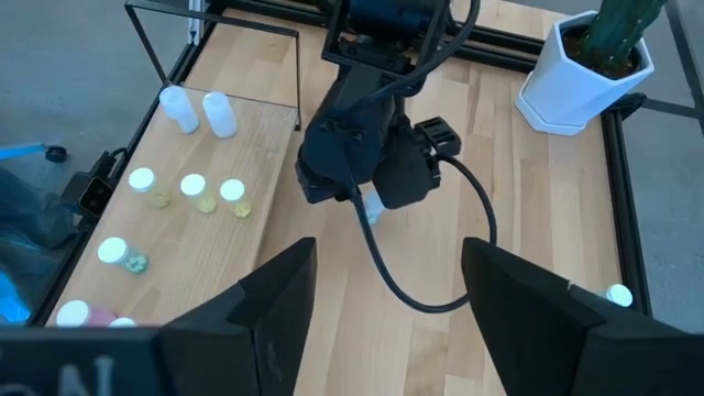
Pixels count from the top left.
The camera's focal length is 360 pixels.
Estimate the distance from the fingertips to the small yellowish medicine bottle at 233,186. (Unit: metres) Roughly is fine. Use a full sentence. The gap between the jaw tips and the small yellowish medicine bottle at 233,186 is about 0.32 metres.
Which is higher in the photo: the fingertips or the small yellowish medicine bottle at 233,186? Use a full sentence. In the photo, the small yellowish medicine bottle at 233,186 appears higher than the fingertips.
